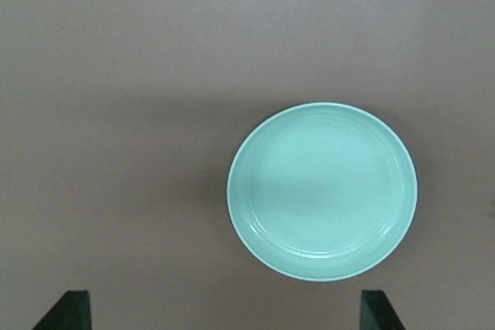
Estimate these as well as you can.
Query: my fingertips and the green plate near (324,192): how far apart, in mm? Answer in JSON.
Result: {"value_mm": 344}
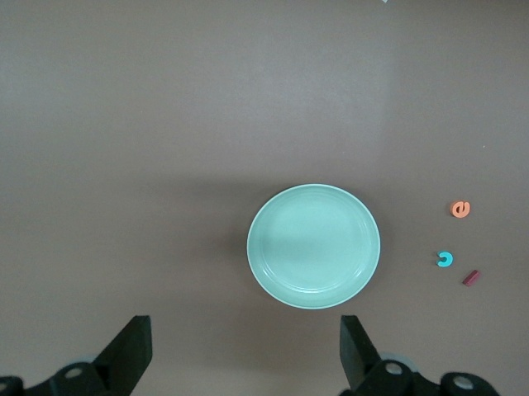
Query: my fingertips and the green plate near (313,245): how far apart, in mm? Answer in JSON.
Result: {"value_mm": 343}
